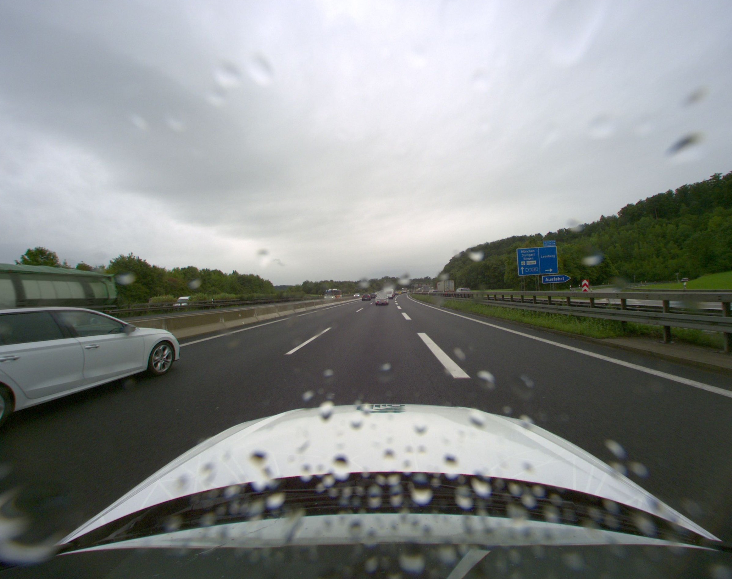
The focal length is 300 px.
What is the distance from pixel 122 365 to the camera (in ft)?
16.8

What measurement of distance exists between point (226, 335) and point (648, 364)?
1266 centimetres

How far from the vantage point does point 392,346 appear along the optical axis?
8512 mm

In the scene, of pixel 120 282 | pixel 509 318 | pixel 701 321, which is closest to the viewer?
pixel 701 321

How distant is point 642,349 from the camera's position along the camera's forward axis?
6.92 metres

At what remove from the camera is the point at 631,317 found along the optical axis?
7911 millimetres

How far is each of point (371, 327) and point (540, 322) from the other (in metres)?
7.12

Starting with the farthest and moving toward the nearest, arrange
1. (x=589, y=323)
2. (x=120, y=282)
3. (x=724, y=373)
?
(x=120, y=282), (x=589, y=323), (x=724, y=373)

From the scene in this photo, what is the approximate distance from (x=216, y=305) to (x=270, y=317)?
26807 mm

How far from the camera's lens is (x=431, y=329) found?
12.4 meters

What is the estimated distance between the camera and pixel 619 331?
8.45 meters

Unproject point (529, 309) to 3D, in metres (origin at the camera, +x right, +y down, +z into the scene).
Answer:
(7.85, 0.95, 13.88)

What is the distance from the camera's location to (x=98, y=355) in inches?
184

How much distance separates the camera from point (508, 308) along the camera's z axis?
1576 centimetres

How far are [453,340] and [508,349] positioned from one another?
194 cm

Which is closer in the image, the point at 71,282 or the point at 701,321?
the point at 701,321

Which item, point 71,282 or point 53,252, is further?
point 53,252

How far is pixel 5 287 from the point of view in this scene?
13.0 m

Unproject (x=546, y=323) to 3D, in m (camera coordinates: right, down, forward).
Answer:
(7.16, 1.35, 11.42)

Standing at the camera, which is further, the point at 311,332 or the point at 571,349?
the point at 311,332

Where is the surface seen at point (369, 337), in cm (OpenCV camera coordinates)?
(14, 169, 1046)

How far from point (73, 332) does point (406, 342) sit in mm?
7347

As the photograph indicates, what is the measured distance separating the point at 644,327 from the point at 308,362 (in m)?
9.78
